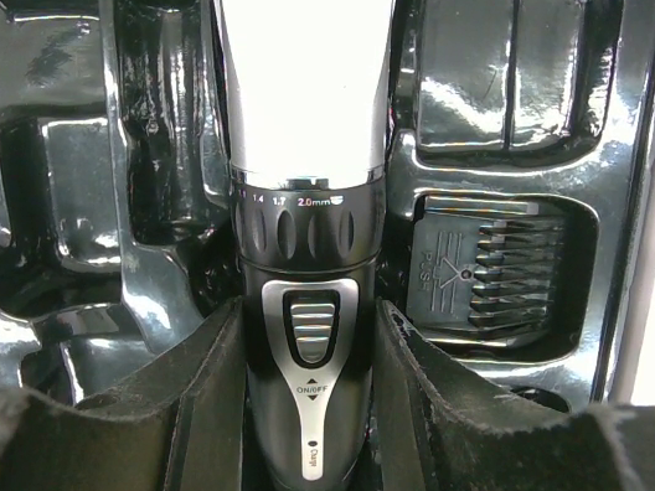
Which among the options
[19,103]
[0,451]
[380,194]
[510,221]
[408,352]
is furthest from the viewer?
[19,103]

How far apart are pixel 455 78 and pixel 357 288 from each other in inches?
2.67

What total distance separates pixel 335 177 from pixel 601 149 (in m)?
0.077

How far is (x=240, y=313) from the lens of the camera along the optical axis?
130mm

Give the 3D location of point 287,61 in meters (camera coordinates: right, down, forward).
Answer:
(-0.009, -0.040, 0.105)

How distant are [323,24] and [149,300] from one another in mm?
94

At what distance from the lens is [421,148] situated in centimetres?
14.1

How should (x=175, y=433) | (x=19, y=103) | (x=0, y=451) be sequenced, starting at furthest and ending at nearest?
1. (x=19, y=103)
2. (x=175, y=433)
3. (x=0, y=451)

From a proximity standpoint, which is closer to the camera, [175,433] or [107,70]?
[175,433]

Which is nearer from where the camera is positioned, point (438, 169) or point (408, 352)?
point (408, 352)

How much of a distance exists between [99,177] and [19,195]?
26 mm

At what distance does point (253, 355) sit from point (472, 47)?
107 millimetres

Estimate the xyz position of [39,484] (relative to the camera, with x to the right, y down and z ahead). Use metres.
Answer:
(-0.025, 0.021, 0.041)

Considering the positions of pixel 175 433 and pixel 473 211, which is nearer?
pixel 175 433

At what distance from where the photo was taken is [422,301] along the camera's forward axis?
149mm

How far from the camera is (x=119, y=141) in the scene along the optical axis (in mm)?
136

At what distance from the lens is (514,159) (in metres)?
0.143

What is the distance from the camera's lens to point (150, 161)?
142mm

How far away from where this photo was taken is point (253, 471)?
0.164 metres

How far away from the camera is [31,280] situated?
0.533ft

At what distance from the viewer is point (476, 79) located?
14.2 cm

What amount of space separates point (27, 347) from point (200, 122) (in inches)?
3.53

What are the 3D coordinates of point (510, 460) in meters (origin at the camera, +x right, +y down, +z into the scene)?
(0.018, 0.021, 0.048)
